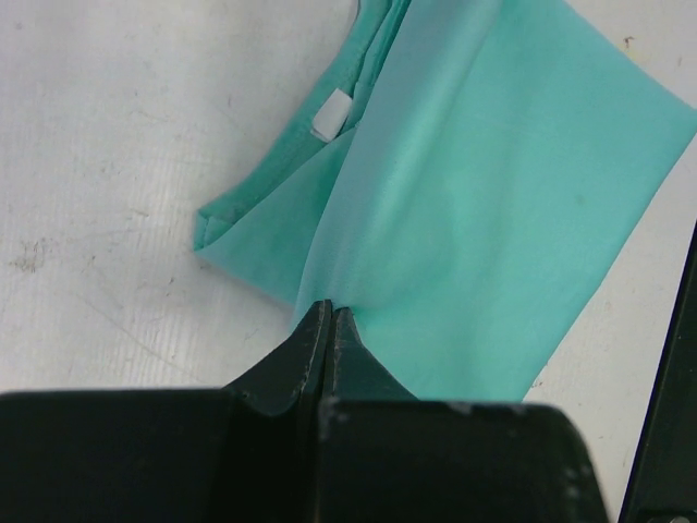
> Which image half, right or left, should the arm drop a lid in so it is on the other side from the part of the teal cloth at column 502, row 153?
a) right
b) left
b)
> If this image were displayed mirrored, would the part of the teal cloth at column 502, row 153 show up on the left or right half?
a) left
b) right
a)
